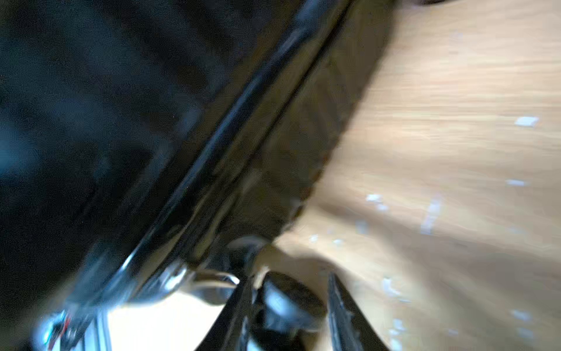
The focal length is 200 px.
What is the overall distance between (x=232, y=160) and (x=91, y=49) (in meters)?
0.065

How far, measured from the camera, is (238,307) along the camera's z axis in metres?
0.078

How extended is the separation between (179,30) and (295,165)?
0.109 metres

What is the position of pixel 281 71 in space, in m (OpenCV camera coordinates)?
(0.000, -0.054, 0.112)

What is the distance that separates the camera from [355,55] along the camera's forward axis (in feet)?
0.590

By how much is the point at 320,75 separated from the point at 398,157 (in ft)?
0.309

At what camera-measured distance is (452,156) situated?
0.491 ft

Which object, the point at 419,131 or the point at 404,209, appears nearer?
the point at 404,209

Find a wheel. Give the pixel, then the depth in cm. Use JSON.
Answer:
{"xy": [282, 303], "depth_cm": 12.7}

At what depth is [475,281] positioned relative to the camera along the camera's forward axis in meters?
0.115

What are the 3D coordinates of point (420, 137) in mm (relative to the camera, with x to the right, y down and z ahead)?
(120, -30, 168)

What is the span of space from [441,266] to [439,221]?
0.091 feet

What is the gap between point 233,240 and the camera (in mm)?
135

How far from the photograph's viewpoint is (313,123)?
162 mm

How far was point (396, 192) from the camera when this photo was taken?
15.8 cm

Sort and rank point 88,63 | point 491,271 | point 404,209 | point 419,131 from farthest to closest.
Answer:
1. point 419,131
2. point 404,209
3. point 491,271
4. point 88,63

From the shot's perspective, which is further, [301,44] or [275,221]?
[275,221]

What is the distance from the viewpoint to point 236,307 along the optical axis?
7.6cm
